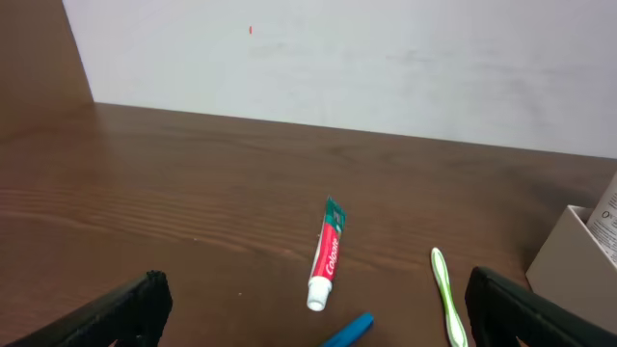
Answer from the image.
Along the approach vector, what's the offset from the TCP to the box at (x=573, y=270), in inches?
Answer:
4.8
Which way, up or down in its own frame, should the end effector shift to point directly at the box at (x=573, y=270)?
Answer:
down
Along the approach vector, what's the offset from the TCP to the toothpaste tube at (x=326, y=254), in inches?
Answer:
6.7
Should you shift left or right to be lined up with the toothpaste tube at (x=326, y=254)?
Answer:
right
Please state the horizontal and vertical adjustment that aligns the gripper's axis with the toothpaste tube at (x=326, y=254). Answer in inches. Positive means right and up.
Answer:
+0.6, -5.2
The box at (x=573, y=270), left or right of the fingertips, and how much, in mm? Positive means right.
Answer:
+213
